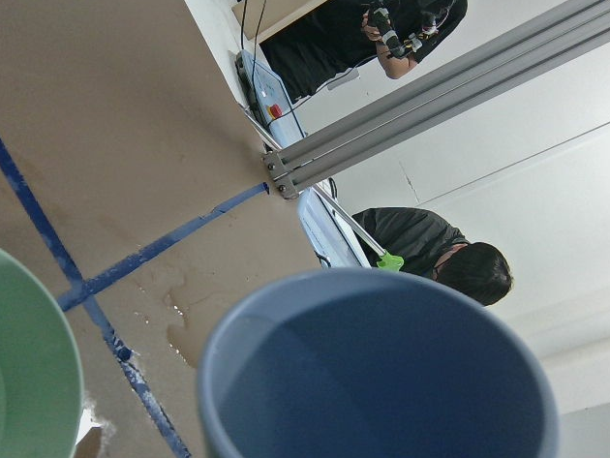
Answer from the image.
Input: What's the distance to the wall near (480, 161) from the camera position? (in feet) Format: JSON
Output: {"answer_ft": 7.7}
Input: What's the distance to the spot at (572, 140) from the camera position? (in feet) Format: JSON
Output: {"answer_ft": 7.3}
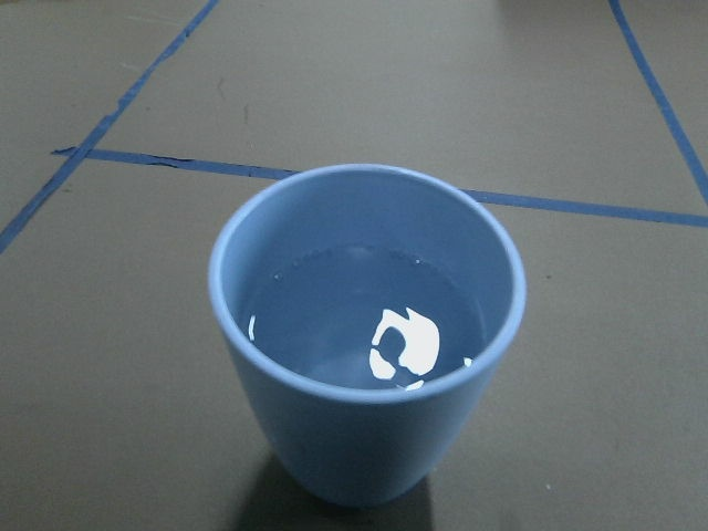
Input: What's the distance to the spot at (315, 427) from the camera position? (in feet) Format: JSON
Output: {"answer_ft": 0.4}
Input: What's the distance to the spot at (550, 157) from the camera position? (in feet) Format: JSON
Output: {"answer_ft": 1.1}
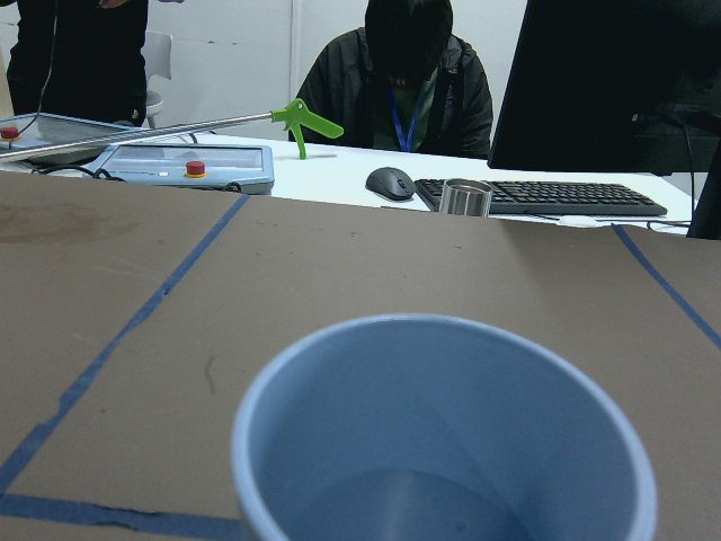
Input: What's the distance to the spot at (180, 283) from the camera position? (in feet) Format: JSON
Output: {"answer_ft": 1.3}
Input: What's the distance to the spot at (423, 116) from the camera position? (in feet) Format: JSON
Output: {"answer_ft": 4.5}
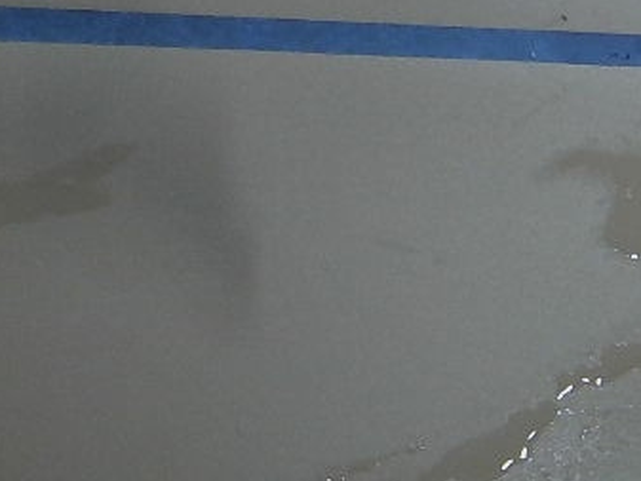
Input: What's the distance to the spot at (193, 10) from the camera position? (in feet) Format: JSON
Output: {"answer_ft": 0.8}
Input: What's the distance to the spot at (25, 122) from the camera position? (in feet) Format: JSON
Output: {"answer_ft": 0.8}
